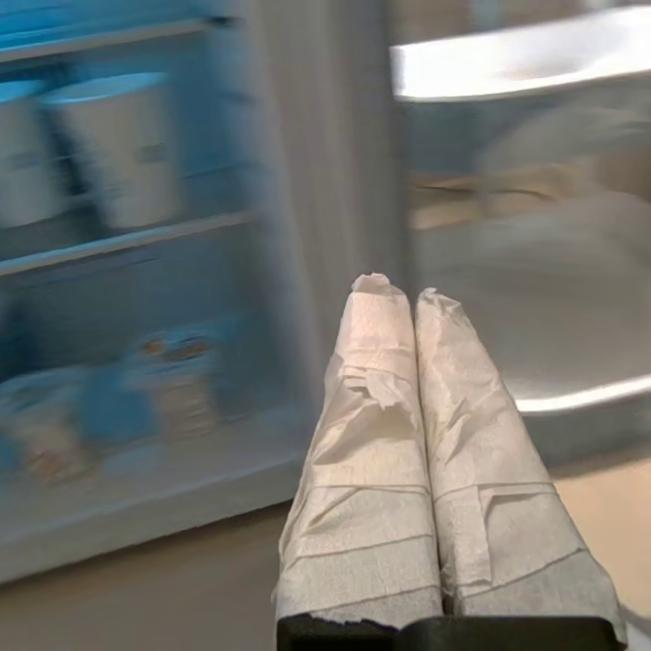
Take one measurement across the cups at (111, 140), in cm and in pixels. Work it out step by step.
True size ~ 9.8 cm
Edge pixels: (102, 78), (126, 229)
Apparent size = sqrt((126 - 102)**2 + (229 - 78)**2) = 153 px
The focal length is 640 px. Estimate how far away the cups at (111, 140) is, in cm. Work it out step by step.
Depth = focal length * true size / apparent size = 640 * 9.8 / 153 = 41.0 cm
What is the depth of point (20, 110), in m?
0.433
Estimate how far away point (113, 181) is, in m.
0.428
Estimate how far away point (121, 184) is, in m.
0.428
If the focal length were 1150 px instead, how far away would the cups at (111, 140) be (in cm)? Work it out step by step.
Depth = focal length * true size / apparent size = 1150 * 9.8 / 153 = 73.7 cm
